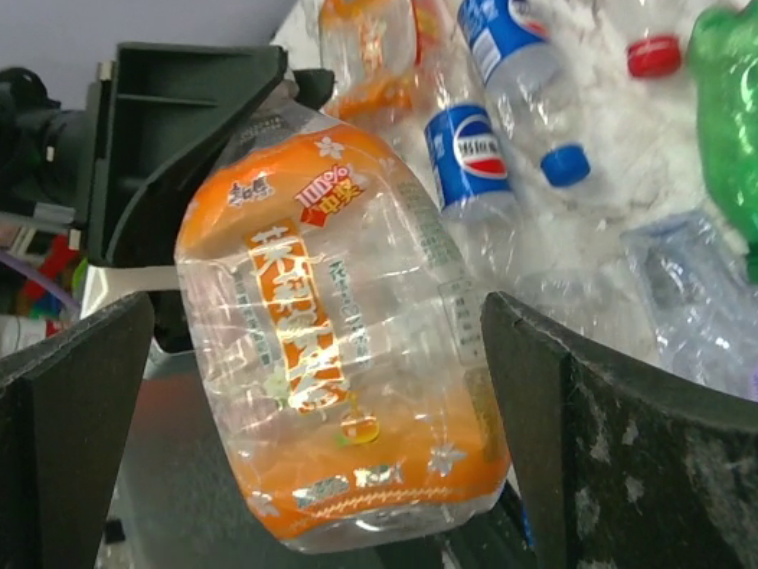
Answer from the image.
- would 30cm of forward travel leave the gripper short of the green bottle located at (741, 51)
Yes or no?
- No
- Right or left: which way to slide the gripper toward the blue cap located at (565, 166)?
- Right
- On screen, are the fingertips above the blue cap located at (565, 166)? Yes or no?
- No
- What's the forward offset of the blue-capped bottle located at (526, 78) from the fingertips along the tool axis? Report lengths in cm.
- 26.8cm
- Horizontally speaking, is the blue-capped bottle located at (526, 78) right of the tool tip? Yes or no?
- Yes
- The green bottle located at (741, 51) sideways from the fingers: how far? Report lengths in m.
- Right by 0.227m
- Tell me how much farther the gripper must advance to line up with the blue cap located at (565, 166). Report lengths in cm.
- 19.7cm
